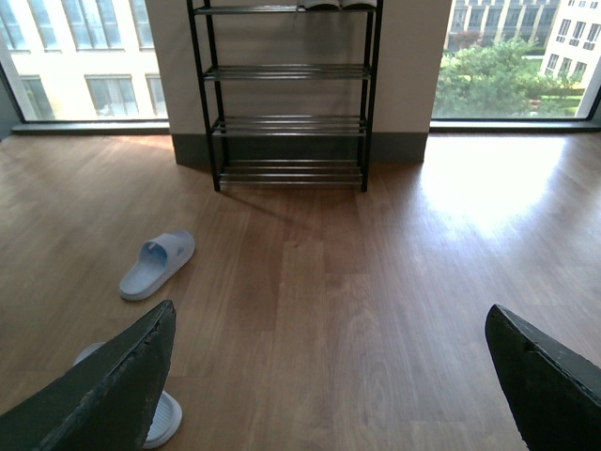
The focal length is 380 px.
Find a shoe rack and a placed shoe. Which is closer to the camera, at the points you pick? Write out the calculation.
Shoe rack: pixel (286, 169), depth ≈ 134.0 cm
Placed shoe: pixel (163, 254), depth ≈ 87.0 cm
Depths: 87.0 < 134.0
Closer: placed shoe
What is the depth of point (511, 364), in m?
0.086
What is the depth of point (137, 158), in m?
1.465
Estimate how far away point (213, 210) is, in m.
1.124
